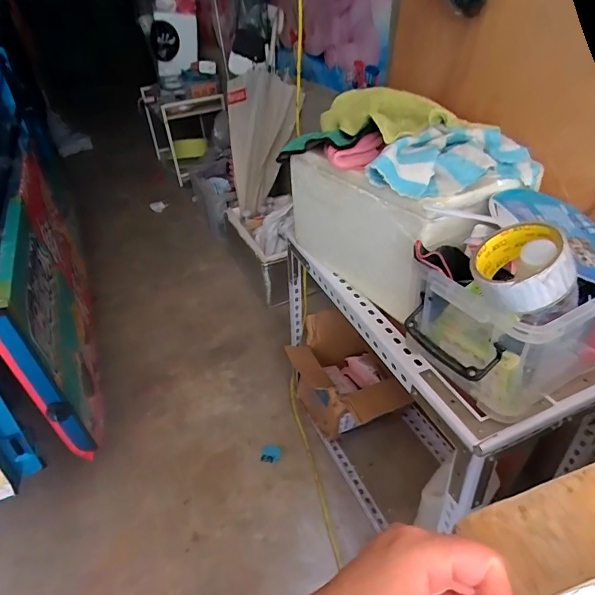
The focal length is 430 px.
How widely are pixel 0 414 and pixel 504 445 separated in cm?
76.7

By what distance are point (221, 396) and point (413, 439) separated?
54.0 cm

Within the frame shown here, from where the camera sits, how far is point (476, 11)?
2.308 feet

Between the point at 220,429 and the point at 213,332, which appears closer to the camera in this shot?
the point at 220,429

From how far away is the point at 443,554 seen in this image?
0.211 m

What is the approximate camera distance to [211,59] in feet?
8.259

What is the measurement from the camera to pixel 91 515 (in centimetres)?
99.4

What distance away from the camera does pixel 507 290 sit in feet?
1.335

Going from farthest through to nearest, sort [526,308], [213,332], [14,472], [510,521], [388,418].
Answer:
1. [213,332]
2. [388,418]
3. [14,472]
4. [526,308]
5. [510,521]

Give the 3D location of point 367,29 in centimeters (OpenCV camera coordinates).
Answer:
(19.2, -73.2, 116.3)

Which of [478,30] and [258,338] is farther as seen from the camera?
[258,338]

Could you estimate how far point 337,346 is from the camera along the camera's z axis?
116.1 centimetres

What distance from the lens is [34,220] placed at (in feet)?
3.508

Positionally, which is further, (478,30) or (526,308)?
(478,30)

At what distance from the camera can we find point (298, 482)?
3.384 ft

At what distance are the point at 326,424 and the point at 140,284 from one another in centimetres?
97.3

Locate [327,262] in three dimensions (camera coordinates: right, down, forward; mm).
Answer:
(58, -68, 825)

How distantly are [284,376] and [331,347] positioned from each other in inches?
7.16

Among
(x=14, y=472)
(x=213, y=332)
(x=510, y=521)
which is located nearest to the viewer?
(x=510, y=521)

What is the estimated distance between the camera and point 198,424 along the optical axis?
116.7 centimetres

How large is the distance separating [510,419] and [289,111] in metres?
1.378

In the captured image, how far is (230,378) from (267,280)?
404 millimetres

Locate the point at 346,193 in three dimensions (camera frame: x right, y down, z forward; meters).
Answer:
(0.079, -0.169, 0.691)
